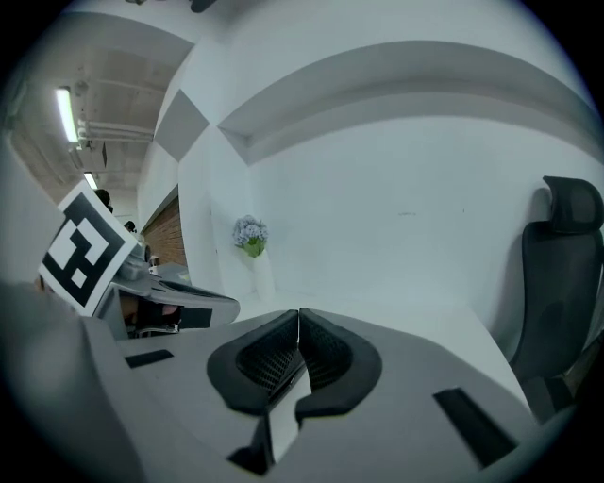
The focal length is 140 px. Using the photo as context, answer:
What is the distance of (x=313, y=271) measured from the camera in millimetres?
517

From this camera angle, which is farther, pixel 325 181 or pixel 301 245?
pixel 301 245

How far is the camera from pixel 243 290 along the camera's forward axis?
558mm

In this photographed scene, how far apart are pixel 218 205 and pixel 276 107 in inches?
16.86

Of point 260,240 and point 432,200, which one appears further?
point 260,240

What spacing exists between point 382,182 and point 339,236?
8.30 inches

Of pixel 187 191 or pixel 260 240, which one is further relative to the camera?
pixel 187 191

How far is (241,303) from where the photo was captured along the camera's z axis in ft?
1.67

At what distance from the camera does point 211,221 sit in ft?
1.52

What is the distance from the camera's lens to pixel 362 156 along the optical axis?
14.80 inches

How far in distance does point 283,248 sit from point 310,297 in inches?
8.67

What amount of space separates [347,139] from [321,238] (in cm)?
33.8

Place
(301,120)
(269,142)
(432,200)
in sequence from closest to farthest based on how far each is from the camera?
1. (432,200)
2. (301,120)
3. (269,142)

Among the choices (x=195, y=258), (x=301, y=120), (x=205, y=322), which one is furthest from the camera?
(x=195, y=258)

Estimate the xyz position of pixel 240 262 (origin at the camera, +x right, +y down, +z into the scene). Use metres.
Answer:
(-0.253, 0.098, 0.557)

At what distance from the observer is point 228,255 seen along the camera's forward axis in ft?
1.68

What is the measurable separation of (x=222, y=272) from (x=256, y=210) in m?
0.29

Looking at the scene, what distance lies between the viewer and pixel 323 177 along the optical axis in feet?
1.47

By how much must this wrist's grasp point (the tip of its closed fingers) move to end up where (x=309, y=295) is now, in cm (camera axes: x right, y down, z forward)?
(3.6, 17.1, 43.2)

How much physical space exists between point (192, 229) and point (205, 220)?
0.15 m

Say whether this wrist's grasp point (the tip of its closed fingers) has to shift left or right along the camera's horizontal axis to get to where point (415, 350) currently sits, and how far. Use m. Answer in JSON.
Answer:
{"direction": "right", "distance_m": 0.060}

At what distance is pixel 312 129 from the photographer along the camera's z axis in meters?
0.43

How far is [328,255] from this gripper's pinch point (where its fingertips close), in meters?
0.39

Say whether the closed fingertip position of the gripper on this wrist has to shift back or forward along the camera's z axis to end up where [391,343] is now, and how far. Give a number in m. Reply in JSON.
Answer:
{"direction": "back", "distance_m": 0.053}

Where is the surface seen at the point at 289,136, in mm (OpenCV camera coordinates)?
(-48, -394, 477)

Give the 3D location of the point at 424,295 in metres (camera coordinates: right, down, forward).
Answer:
(0.378, 0.175, 0.343)

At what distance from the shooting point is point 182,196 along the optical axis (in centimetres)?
60.7
